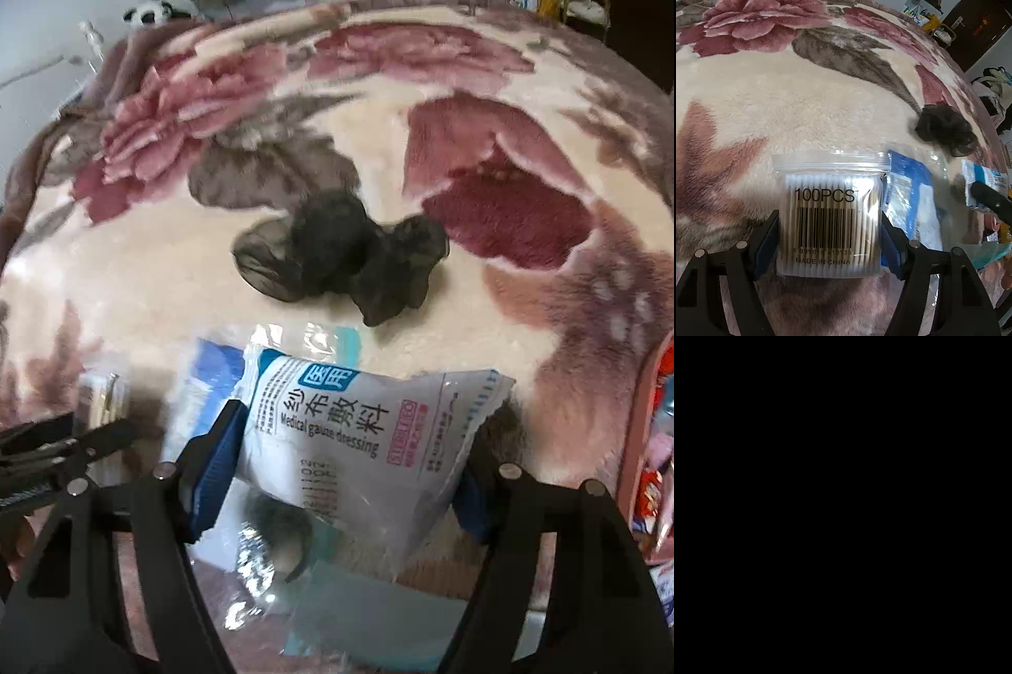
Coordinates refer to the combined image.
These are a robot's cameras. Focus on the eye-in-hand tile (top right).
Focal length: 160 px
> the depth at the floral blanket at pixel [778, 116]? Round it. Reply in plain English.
I'd estimate 0.14 m.
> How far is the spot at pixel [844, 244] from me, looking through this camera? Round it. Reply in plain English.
0.09 m.
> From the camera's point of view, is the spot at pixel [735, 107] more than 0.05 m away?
yes
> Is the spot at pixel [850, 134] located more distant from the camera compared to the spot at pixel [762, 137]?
yes
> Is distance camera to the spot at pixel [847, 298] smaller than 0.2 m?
yes
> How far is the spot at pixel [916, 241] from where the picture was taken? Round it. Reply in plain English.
I'd say 0.08 m.
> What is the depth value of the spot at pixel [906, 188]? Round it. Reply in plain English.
Its depth is about 0.15 m.
